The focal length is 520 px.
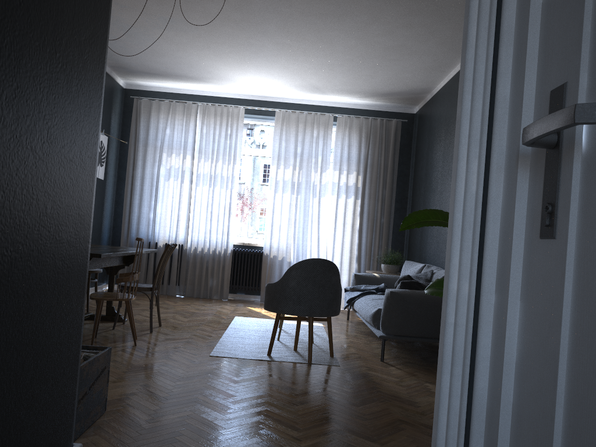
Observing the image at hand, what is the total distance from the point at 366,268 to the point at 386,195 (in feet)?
3.57

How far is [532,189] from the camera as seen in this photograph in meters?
0.76

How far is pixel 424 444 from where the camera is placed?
97.9 inches

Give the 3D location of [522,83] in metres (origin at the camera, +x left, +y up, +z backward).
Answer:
(-0.34, 0.23, -0.78)

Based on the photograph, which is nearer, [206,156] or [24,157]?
[24,157]

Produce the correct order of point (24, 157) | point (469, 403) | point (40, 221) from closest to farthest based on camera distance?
point (469, 403)
point (24, 157)
point (40, 221)

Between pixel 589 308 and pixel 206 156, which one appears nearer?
pixel 589 308

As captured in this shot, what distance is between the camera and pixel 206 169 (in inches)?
290

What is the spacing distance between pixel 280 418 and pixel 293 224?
483 cm

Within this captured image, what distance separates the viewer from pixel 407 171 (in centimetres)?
763

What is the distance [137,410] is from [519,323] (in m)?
2.33

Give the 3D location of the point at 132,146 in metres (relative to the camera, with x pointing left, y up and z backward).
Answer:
(2.36, 1.21, -7.37)

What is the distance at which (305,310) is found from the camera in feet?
13.0

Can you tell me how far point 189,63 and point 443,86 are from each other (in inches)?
123

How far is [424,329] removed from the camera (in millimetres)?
4157

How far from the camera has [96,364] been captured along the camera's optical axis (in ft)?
7.82

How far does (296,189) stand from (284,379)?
4.23m

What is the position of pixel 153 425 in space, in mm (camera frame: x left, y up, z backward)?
(687, -922, -2453)

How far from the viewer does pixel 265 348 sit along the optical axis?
171 inches

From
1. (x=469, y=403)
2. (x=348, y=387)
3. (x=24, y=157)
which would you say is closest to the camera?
(x=469, y=403)

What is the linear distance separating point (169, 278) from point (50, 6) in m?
6.10

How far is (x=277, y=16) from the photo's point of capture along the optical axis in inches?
189

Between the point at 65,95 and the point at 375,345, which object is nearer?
the point at 65,95
